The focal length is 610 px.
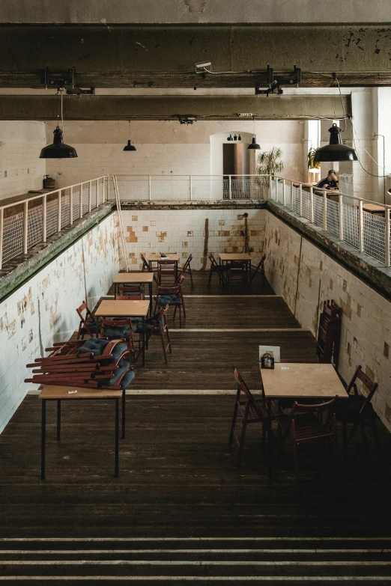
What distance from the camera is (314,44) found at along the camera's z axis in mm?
5941

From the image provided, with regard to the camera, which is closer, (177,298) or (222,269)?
(177,298)

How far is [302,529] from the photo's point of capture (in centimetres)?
450

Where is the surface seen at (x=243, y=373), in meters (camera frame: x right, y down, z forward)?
(0.63, 1.07, 8.13)

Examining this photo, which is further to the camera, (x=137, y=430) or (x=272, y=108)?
(x=272, y=108)

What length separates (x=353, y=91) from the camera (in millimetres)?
13125

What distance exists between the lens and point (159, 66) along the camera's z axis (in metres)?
5.98

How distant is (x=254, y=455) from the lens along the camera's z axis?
577cm

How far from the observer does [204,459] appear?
5.67 m

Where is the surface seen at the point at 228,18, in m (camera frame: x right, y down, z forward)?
(0.30, -2.52, 5.60)

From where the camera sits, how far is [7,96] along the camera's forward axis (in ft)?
43.8

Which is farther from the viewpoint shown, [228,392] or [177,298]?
[177,298]

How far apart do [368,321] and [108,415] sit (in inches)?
119

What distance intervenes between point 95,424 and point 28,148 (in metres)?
13.9

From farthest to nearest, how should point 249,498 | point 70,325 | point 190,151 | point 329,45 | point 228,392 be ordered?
point 190,151 > point 70,325 > point 228,392 > point 329,45 > point 249,498

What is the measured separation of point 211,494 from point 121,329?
3870mm

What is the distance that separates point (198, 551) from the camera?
414 cm

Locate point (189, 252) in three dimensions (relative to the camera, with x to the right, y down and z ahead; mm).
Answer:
(-180, -1143, 17281)

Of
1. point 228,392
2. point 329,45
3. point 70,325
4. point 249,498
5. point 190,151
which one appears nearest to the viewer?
point 249,498

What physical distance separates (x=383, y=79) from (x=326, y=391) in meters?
3.64

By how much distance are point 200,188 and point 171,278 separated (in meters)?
4.17

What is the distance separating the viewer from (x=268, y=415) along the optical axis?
17.4 ft

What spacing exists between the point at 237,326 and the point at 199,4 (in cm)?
614
